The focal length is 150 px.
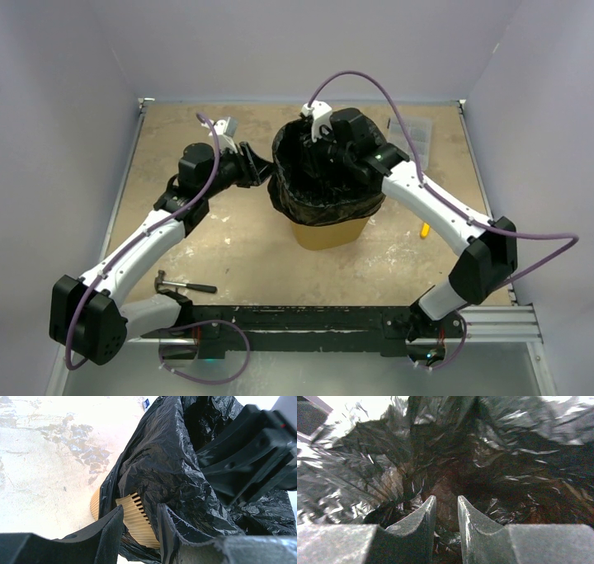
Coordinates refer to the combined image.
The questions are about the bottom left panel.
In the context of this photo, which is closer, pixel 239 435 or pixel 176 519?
pixel 176 519

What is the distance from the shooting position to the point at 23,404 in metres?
0.336

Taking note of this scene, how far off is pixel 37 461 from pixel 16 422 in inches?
3.73

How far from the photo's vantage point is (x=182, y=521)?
10.4 centimetres

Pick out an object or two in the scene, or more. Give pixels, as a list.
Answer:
- bag film [164,466]

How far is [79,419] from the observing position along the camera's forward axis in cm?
40.8

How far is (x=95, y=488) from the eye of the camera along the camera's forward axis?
372mm

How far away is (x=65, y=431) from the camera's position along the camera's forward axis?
1.227 feet

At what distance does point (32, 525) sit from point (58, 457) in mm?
154

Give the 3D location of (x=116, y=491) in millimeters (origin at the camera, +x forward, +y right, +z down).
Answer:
(177, -40, 12)

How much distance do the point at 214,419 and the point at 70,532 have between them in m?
0.353

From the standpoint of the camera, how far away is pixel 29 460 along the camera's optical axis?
0.306 meters

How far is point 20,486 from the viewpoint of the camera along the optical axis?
284 millimetres

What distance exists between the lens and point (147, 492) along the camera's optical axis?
145 millimetres

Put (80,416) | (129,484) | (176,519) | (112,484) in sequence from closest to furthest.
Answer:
(176,519) < (129,484) < (112,484) < (80,416)

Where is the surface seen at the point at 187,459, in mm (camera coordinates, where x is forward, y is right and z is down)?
(113, 28, -16)

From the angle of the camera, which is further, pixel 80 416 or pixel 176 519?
pixel 80 416

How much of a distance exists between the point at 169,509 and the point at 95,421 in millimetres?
409
